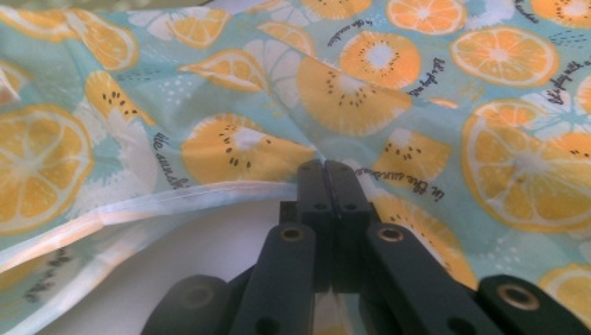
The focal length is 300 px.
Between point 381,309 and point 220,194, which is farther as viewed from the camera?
point 220,194

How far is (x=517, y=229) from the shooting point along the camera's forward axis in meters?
0.107

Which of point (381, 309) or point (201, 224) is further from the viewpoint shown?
point (201, 224)

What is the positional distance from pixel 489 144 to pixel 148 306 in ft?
0.461

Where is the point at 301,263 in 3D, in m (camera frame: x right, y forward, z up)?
(0.001, 0.060, -0.019)

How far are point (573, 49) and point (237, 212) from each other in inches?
8.05

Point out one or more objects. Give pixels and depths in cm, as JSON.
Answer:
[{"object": "fruit-print bag", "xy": [431, 90], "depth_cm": 16.7}]

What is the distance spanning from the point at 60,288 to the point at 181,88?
0.358 ft

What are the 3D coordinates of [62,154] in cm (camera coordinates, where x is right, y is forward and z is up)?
(-11.9, 15.4, 0.7)

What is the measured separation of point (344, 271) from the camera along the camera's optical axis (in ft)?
0.258

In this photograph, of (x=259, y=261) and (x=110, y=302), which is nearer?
(x=259, y=261)

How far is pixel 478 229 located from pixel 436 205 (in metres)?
0.016

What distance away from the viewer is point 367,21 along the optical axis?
0.200 meters

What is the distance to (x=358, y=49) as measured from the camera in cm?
18.9

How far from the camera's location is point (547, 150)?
0.373 feet

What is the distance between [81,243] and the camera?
0.363 ft

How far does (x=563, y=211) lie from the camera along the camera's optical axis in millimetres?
102

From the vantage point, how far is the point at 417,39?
0.187 m
